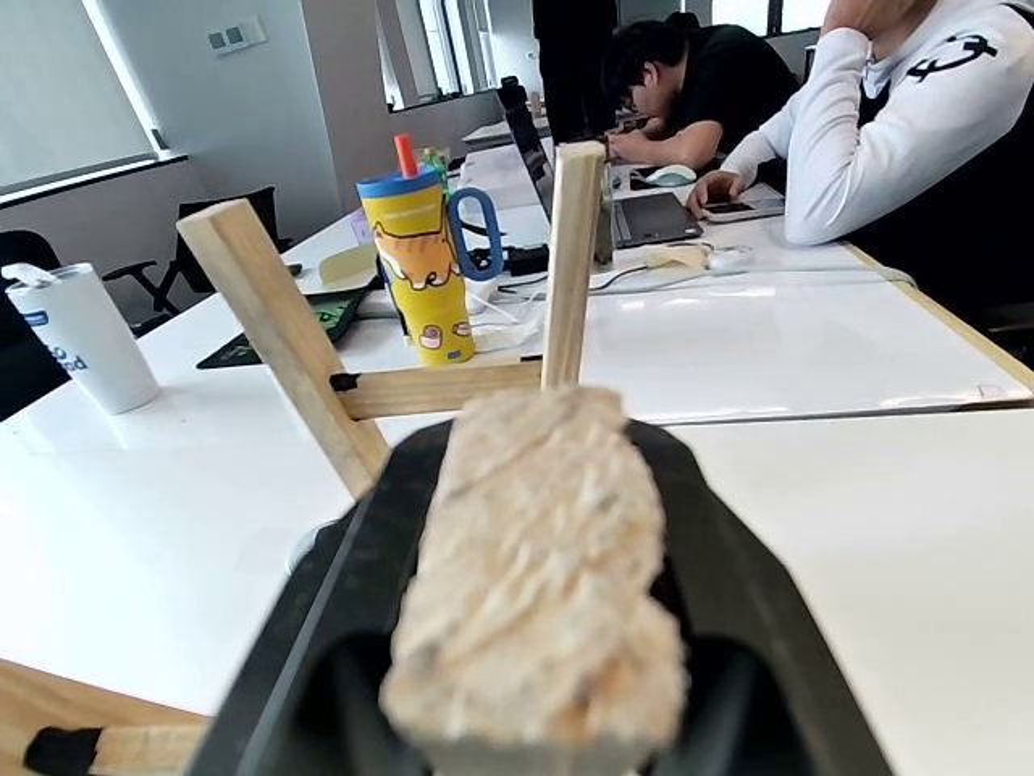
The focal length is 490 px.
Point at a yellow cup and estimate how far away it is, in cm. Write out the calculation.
Pixel: (417, 233)
Edge pixels: (418, 175), (474, 351)
Apparent size = √((474 − 418)² + (351 − 175)²) = 185 px
True size ≈ 19.8 cm
Depth = focal length × true size / apparent size = 490 × 19.8 / 185 = 52.4 cm
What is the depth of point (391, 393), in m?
0.262
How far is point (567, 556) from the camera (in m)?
0.063
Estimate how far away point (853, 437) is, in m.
0.367
